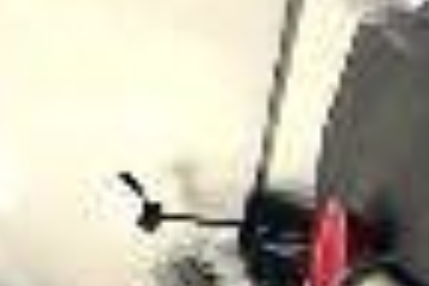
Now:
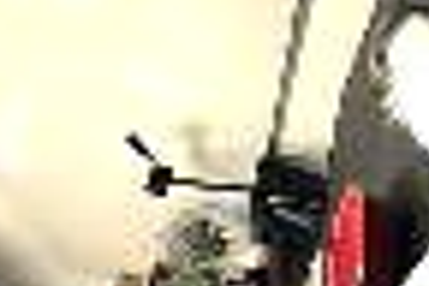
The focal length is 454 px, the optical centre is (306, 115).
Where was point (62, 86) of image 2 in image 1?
[56, 127]
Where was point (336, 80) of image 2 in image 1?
[318, 115]
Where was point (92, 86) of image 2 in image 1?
[85, 130]
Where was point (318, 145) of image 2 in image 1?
[305, 180]
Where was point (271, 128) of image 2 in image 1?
[259, 161]
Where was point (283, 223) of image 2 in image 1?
[271, 256]
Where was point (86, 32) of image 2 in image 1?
[81, 74]
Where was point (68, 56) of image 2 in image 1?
[63, 98]
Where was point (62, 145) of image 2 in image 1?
[55, 186]
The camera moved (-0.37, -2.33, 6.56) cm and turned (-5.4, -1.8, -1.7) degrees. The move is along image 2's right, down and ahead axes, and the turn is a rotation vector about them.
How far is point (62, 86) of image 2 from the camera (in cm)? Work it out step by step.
Same point in image 1: (56, 127)
Lens distortion: too large to triangulate
Depth by eye ≈ 129.3 cm
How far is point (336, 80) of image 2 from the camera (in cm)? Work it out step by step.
Same point in image 1: (318, 115)
Lens distortion: small
Corrected for the turn = (318, 115) rotated by (5.4, 1.8, 1.7) degrees = (333, 73)
Parallax in y = 73 − 80 = -7 px, too small to triangulate
Depth by eye ≈ 112.7 cm
